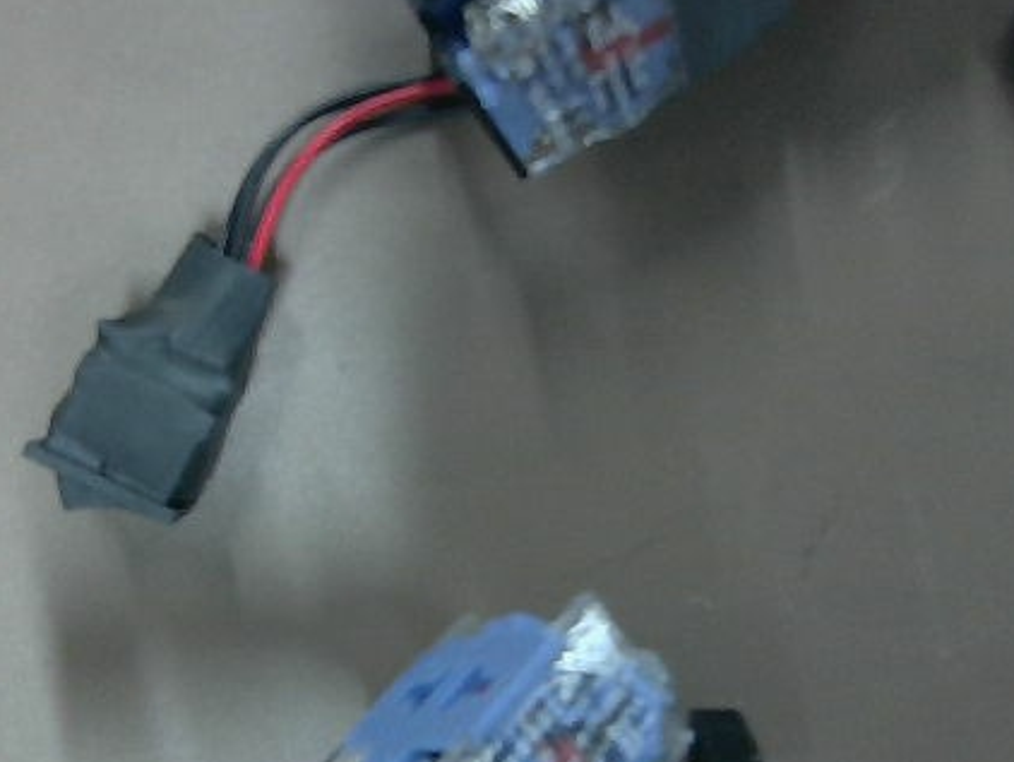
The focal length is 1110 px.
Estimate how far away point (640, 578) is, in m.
0.159
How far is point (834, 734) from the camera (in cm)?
16.1
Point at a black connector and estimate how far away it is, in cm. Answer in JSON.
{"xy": [138, 433], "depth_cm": 14.3}
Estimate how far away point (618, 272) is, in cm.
15.6
